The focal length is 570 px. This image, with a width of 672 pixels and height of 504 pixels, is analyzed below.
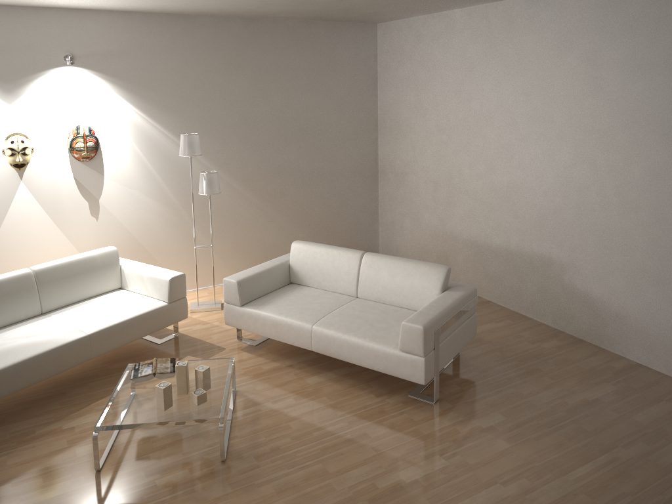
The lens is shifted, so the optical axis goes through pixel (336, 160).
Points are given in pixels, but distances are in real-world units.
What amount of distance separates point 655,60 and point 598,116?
23.1 inches

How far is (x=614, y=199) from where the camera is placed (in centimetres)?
432

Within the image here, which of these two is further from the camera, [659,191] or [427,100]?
[427,100]

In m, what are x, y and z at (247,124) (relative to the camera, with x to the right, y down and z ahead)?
(-0.93, -0.38, 6.08)

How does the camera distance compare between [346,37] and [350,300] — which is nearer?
[350,300]

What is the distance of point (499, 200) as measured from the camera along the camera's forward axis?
5.32 meters

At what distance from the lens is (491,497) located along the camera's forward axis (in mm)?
2892

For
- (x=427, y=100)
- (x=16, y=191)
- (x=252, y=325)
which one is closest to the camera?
(x=252, y=325)

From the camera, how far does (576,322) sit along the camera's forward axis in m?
4.69

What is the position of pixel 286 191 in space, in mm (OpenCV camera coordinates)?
(-551, 355, 6392)

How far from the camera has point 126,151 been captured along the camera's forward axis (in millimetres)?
5482

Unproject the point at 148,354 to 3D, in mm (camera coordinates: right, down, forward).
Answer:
(-1474, 1531, 4521)

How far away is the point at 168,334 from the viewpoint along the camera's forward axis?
4.89 metres

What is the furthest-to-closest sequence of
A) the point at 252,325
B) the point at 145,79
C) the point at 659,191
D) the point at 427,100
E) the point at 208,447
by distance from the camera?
the point at 427,100 → the point at 145,79 → the point at 252,325 → the point at 659,191 → the point at 208,447

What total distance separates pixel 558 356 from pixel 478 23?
2975mm

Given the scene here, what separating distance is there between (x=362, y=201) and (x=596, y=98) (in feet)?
10.5

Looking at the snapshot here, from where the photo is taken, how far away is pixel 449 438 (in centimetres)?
338

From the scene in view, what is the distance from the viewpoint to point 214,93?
231 inches

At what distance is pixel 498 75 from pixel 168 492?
161 inches

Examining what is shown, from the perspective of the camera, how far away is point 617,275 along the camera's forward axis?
171 inches

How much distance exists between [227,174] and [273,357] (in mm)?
2191

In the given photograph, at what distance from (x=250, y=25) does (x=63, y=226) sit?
8.78 feet
